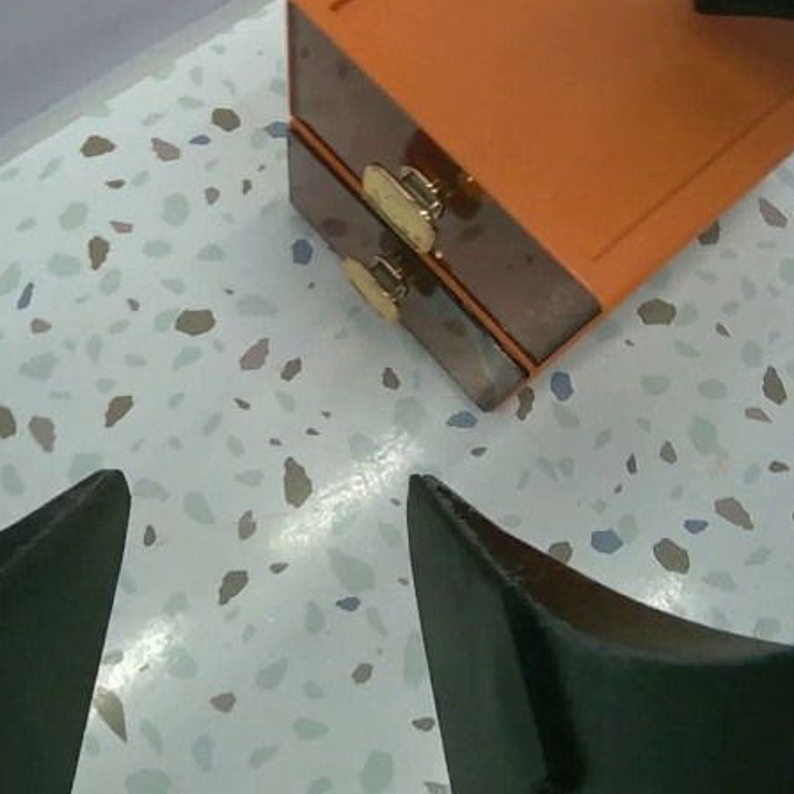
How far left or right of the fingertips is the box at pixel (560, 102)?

Right by 100 mm.

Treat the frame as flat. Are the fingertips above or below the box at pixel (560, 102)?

Below.

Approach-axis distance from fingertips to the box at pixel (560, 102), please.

Approx. 153 mm.

